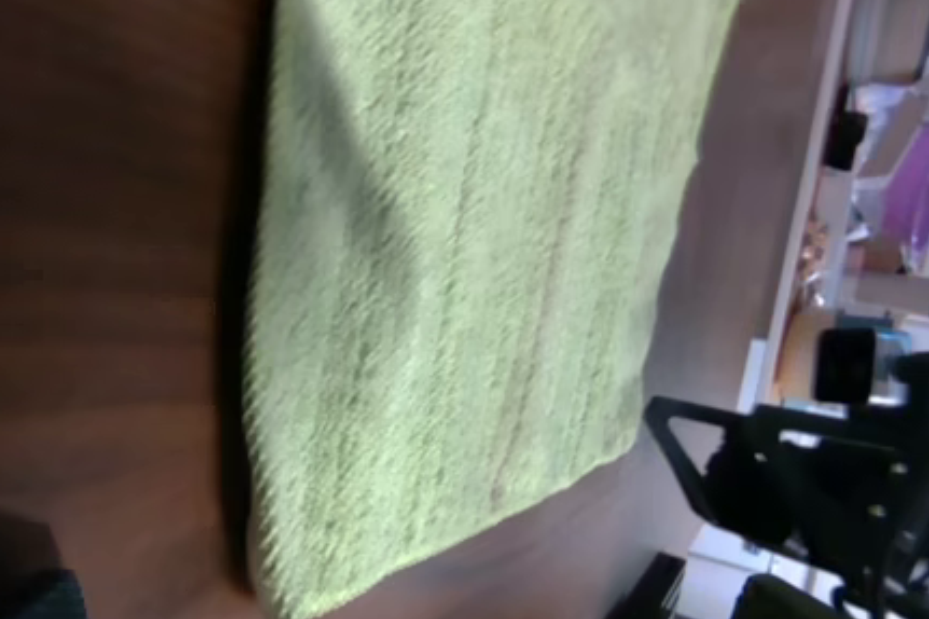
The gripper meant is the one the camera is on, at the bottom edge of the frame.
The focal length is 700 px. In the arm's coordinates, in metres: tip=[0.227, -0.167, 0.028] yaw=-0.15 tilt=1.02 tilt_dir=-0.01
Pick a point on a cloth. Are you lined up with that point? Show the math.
Cloth: pixel (488, 91)
Going straight down, the gripper lands at: (181, 518)
Offset right in the picture: about 0.097 m
Offset up in the picture: about 0.069 m
Picture right, in the arm's axes = (cos(yaw), sin(yaw)) = (cos(-0.15), sin(-0.15)) = (0.989, -0.149)
Picture up, in the arm's axes = (-sin(yaw), cos(yaw)) = (0.149, 0.989)
Move = offset right * picture right + offset up * picture up = 0.097 * (0.989, -0.149) + 0.069 * (0.149, 0.989) = (0.106, 0.054) m
Target = tip + move = (0.227, -0.167) + (0.106, 0.054) = (0.333, -0.113) m
Distance to move = sqrt(0.106^2 + 0.054^2) = 0.119 m
Lined up (within 0.02 m)? 0.119 >= 0.02, so no
